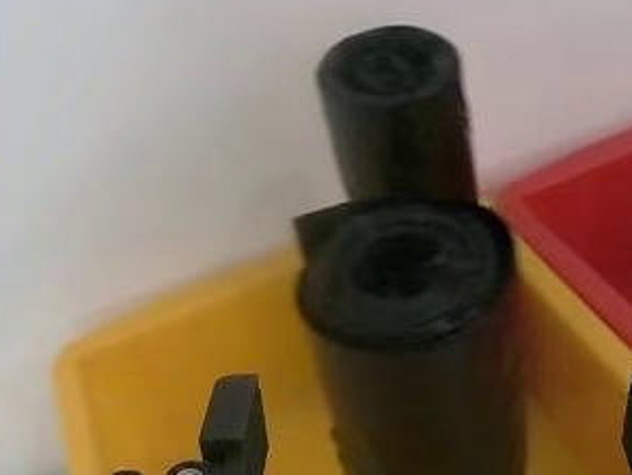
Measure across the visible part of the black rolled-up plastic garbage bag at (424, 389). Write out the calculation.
Real size ≈ 4.3 cm
Endpoints: (325, 395), (521, 384)
Size in pixels = √((521 - 325)² + (395 - 384)²) = 196 px
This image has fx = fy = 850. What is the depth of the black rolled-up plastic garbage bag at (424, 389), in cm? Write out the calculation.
Depth = focal length × real size / size in pixels = 850 × 4.3 / 196 = 18.6 cm
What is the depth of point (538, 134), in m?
0.35
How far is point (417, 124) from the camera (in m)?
0.24
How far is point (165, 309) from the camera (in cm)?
32.9
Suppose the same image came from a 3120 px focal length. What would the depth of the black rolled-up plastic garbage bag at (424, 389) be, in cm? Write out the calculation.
Depth = focal length × real size / size in pixels = 3120 × 4.3 / 196 = 68.4 cm
